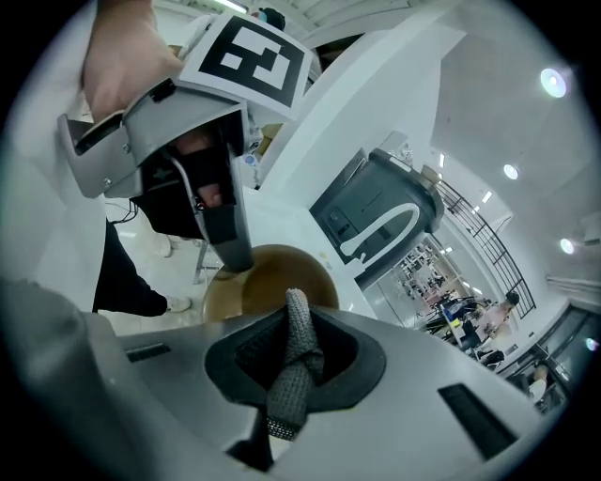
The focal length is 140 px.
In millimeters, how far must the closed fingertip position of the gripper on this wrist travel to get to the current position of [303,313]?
18

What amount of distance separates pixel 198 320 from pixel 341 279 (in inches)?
34.57

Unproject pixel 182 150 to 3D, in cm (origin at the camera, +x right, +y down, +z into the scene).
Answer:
(-6.5, -4.9, 5.9)

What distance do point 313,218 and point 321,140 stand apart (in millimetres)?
376

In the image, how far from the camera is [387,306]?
88.41 inches

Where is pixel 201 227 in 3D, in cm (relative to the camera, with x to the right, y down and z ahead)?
(-6.3, -0.7, 8.1)

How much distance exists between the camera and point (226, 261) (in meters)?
0.108

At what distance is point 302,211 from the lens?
2.468ft

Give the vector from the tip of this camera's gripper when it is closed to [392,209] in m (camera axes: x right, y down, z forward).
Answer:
(0.191, -0.110, 0.143)

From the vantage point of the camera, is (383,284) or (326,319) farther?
(383,284)

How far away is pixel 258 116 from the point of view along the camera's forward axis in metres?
0.067

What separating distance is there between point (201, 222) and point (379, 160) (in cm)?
87.7

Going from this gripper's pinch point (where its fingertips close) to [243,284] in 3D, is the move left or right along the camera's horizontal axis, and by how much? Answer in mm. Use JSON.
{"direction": "left", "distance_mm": 48}

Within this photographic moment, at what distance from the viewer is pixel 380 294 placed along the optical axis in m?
2.384

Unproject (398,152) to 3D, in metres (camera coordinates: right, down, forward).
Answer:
(0.526, -0.455, 0.595)

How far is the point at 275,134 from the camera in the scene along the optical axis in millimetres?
1345

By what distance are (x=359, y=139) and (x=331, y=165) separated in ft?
0.623

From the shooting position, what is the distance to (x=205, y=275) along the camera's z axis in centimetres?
84.2

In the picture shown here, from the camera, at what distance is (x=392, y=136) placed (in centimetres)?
157.9

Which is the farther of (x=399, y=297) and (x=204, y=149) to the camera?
(x=399, y=297)

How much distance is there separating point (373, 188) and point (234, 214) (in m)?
0.807

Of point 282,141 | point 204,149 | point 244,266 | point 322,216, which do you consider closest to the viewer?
point 204,149

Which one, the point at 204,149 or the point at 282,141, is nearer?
the point at 204,149

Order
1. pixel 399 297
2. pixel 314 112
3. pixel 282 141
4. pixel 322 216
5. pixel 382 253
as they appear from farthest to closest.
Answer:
1. pixel 399 297
2. pixel 282 141
3. pixel 322 216
4. pixel 314 112
5. pixel 382 253

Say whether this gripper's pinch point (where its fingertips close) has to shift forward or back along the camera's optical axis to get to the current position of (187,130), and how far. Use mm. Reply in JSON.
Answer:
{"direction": "back", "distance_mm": 61}

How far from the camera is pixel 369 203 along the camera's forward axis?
2.344 feet

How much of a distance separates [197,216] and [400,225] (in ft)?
2.525
